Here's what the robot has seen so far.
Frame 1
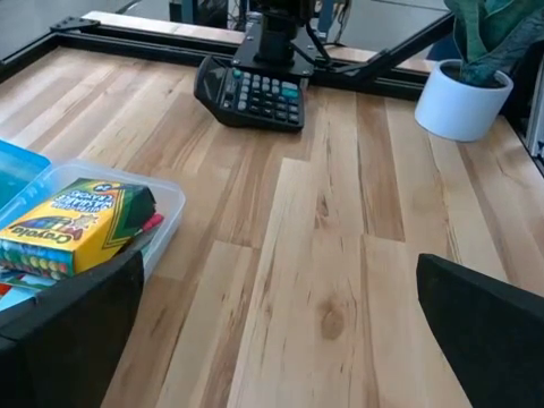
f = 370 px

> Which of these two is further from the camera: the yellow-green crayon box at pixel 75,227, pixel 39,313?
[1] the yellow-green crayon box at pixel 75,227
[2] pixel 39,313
1
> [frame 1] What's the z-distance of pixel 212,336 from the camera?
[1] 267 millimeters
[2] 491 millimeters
1
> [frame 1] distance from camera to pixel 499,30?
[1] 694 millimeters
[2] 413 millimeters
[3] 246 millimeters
2
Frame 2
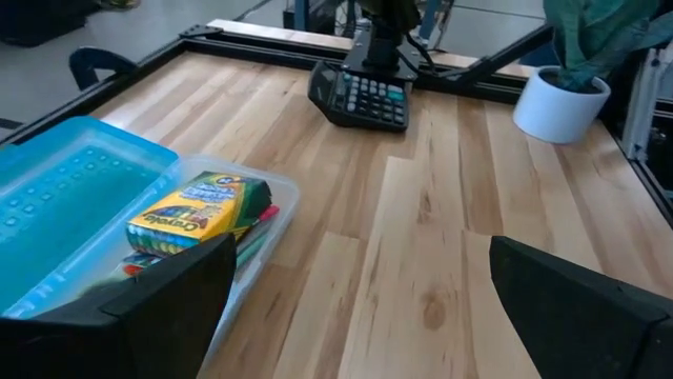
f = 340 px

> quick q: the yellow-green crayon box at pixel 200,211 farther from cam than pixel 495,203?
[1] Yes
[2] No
2
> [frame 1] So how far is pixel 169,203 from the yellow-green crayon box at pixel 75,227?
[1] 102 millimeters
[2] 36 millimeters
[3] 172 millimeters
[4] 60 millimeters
1
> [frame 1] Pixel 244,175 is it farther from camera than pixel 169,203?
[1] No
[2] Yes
2
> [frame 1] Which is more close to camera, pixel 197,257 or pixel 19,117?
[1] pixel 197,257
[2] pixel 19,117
1
